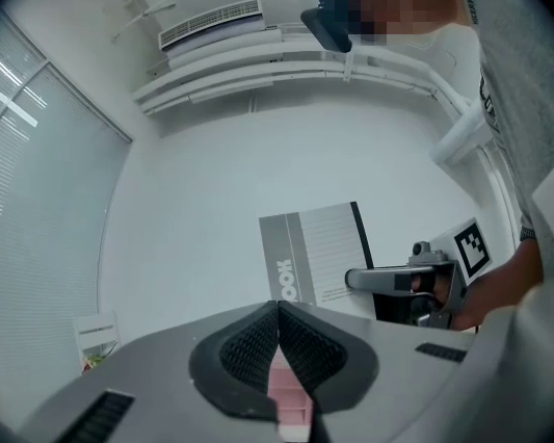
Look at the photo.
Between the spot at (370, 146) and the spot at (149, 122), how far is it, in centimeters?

228.2 centimeters

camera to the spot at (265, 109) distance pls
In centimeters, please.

145.0 centimeters

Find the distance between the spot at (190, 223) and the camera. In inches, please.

41.2 inches

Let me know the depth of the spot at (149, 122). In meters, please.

1.289 meters

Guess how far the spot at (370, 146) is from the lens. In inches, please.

46.3 inches

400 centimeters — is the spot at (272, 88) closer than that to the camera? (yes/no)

yes

